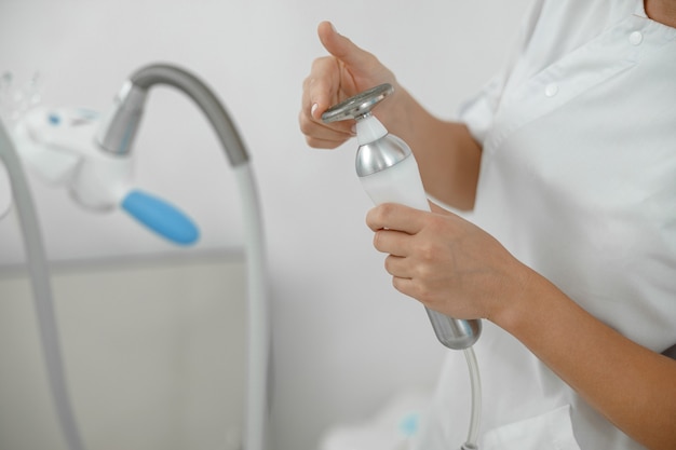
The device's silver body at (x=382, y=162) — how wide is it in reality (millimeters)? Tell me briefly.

54 millimetres

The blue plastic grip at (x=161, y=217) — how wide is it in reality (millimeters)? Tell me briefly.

33 millimetres

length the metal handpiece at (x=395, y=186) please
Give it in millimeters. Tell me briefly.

Somewhere around 210 millimetres.

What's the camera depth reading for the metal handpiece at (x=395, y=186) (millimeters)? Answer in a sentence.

That's 854 millimetres.

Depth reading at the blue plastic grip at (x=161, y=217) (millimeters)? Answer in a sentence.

I'd estimate 1171 millimetres.

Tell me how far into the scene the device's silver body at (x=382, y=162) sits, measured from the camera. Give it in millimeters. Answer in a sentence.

The device's silver body at (x=382, y=162) sits about 841 millimetres away.

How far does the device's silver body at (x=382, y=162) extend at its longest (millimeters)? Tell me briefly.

Looks like 208 millimetres.

